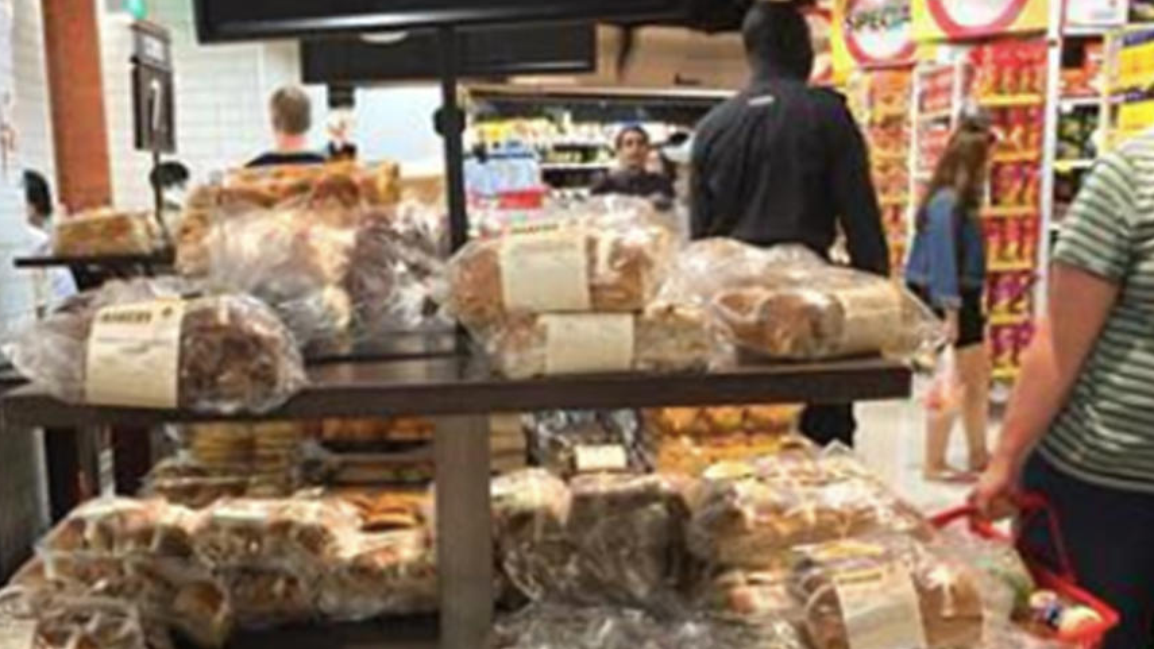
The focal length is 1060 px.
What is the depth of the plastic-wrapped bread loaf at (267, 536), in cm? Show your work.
Edges: (194, 530), (355, 530)
Physical size ~ 24.0 cm
Apparent size = 355 - 194 = 161 px
Depth = focal length * physical size / apparent size = 1060 * 24.0 / 161 = 158.0 cm
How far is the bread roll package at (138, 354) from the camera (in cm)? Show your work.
Edges: (8, 345), (306, 371)
Physical size ~ 31.8 cm
Apparent size = sqrt((306 - 8)**2 + (371 - 345)**2) = 299 px
Depth = focal length * physical size / apparent size = 1060 * 31.8 / 299 = 112.7 cm
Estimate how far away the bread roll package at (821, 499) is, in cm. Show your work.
Edges: (688, 546), (913, 505)
Physical size ~ 32.6 cm
Apparent size = sqrt((913 - 688)**2 + (546 - 505)**2) = 229 px
Depth = focal length * physical size / apparent size = 1060 * 32.6 / 229 = 150.9 cm
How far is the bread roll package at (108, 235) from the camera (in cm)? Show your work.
Edges: (53, 233), (162, 231)
Physical size ~ 27.1 cm
Apparent size = sqrt((162 - 53)**2 + (233 - 231)**2) = 109 px
Depth = focal length * physical size / apparent size = 1060 * 27.1 / 109 = 263.5 cm
